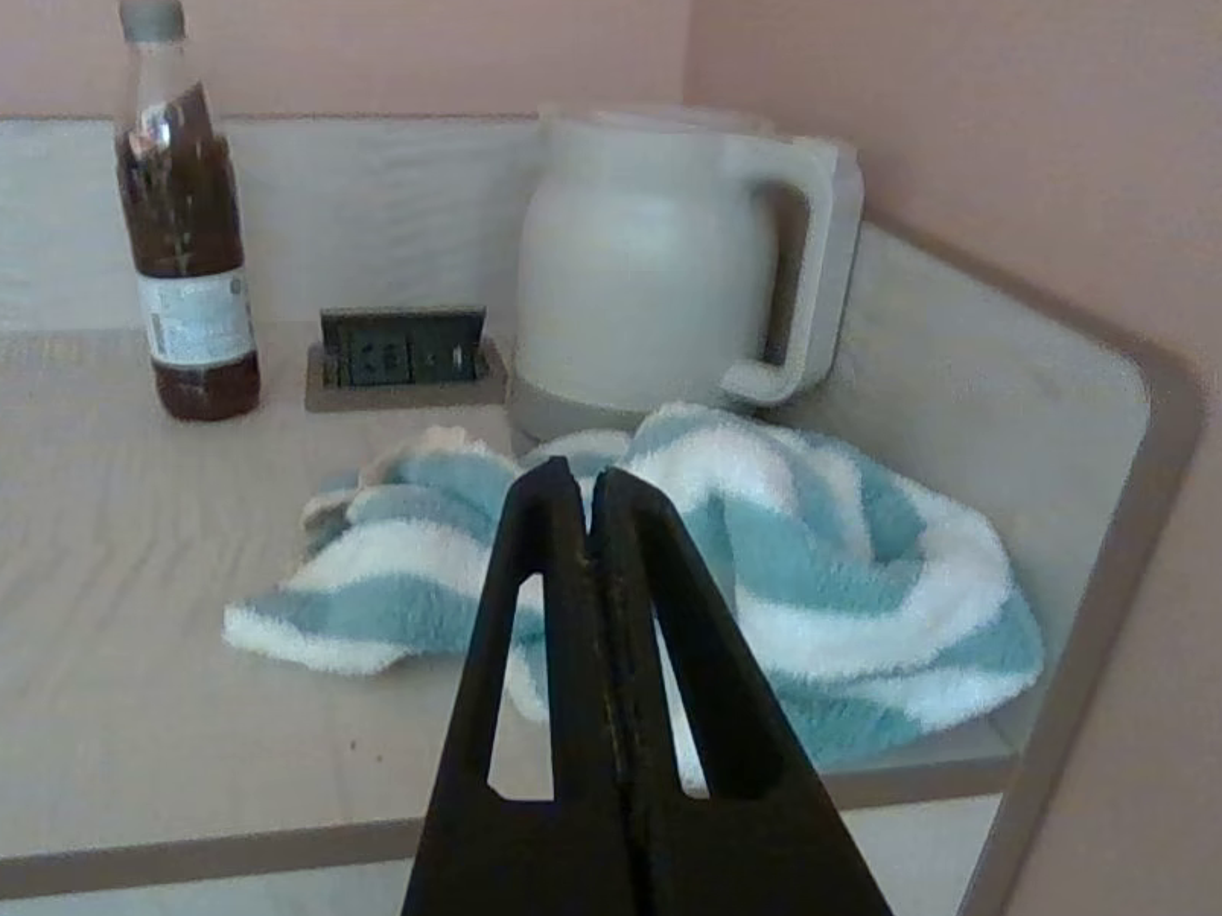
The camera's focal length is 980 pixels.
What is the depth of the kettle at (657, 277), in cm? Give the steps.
Physical size ≈ 17.2 cm
Endpoints: (520, 266), (846, 293)
Size in pixels = sqrt((846 - 520)^2 + (293 - 266)^2) = 327 px
Depth = focal length * physical size / size in pixels = 980 * 17.2 / 327 = 51.5 cm
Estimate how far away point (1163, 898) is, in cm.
33.6
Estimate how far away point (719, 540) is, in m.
0.341
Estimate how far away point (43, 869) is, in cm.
32.2
